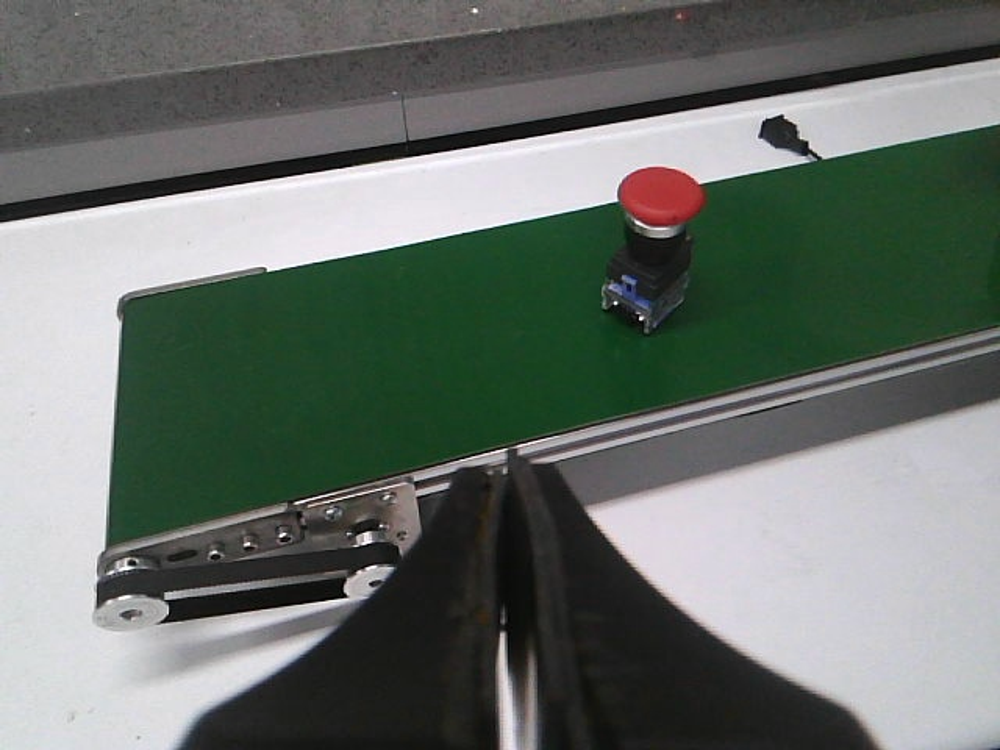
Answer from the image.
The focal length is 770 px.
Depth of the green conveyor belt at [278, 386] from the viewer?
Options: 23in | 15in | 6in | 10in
15in
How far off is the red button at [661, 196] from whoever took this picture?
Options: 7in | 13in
13in
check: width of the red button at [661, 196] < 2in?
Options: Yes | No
Yes
